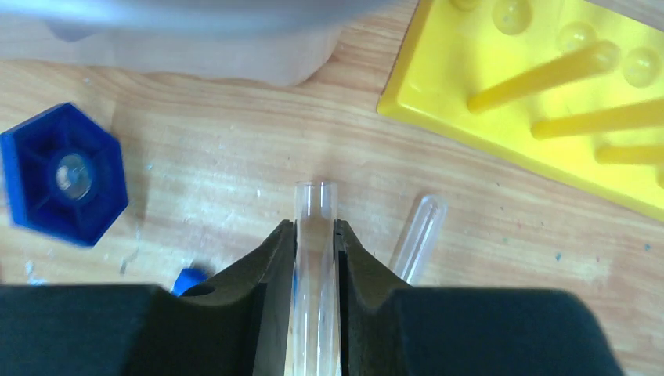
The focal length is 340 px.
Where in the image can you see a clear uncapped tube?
(315,200)

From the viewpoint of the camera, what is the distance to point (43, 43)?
0.501 ft

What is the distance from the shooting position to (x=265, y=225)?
163mm

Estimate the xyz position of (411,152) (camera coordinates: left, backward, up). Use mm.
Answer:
(-40, -163, 16)

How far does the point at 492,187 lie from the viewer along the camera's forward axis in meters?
0.17

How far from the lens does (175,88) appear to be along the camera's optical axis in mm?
158

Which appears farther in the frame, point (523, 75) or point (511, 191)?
point (511, 191)

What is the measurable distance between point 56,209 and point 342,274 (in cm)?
11.1

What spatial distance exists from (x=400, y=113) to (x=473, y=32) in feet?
0.15

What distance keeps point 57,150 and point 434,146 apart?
6.22 inches

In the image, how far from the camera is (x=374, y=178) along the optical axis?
163mm

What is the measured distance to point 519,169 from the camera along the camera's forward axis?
0.540 feet

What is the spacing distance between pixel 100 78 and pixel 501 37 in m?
0.18

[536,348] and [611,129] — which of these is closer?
[536,348]

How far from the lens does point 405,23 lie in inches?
6.25

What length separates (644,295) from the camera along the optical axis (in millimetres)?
171

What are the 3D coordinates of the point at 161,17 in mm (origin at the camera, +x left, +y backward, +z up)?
(76, -152, 77)

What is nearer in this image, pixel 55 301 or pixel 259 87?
pixel 55 301
